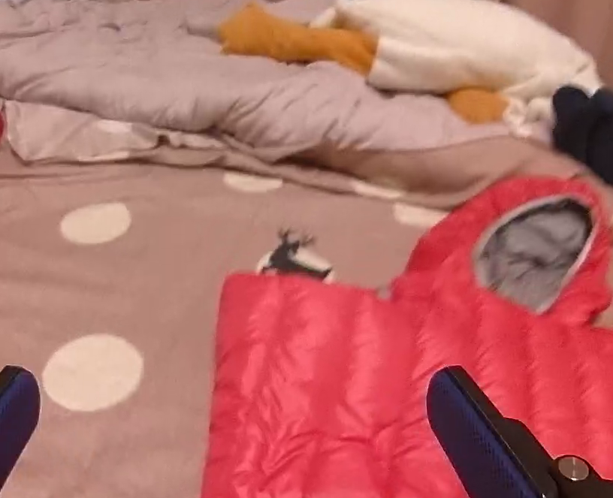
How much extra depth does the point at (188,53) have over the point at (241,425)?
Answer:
48.4 centimetres.
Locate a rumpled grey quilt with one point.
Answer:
(164,83)
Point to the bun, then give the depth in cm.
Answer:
I don't see any bun in this image.
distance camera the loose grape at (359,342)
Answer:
I don't see a loose grape.
